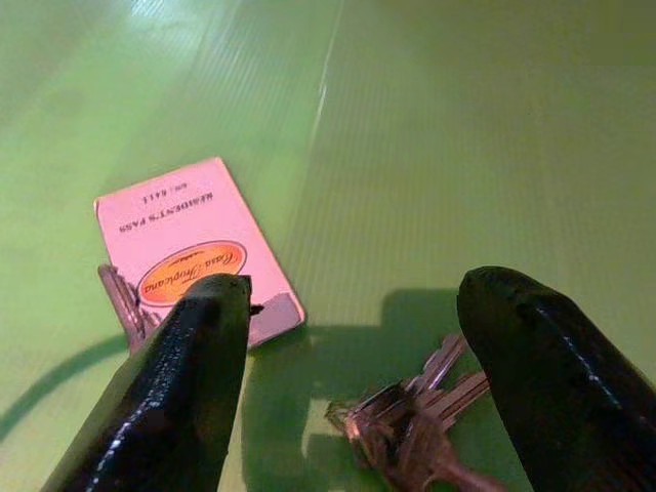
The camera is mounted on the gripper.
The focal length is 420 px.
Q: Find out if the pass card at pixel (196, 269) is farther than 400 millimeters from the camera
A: nope
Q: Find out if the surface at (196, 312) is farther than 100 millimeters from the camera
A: nope
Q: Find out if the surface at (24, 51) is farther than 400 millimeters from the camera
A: nope
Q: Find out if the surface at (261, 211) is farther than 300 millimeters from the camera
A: nope
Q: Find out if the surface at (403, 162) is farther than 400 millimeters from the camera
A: nope
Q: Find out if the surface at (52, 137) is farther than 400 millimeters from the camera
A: nope
